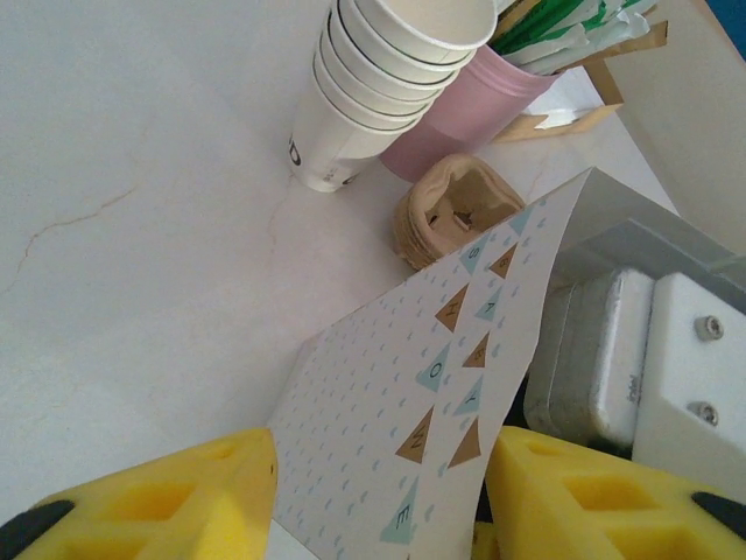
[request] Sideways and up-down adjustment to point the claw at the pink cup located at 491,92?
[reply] 3.3 inches right / 2.0 inches up
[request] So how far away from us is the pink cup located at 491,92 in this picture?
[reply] 13.2 inches
